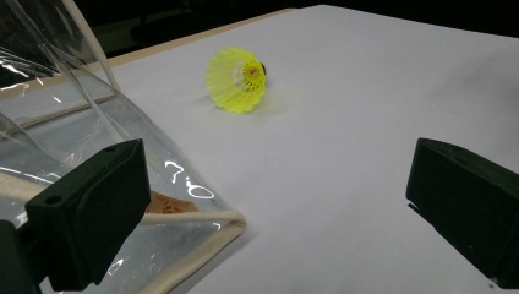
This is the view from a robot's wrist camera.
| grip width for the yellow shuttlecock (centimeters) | 6.3 |
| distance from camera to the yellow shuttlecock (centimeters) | 28.2 |
